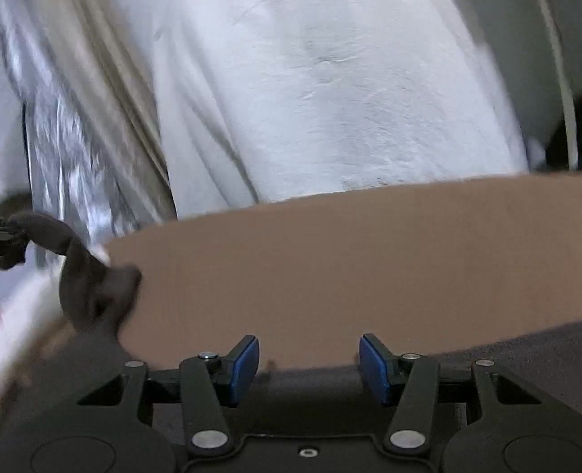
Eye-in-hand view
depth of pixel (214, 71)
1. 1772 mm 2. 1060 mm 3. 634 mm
3.
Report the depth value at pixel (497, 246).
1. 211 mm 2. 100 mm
1.
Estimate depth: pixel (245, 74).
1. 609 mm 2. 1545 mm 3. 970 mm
1.
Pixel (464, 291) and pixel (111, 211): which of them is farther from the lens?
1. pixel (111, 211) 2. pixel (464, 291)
1.
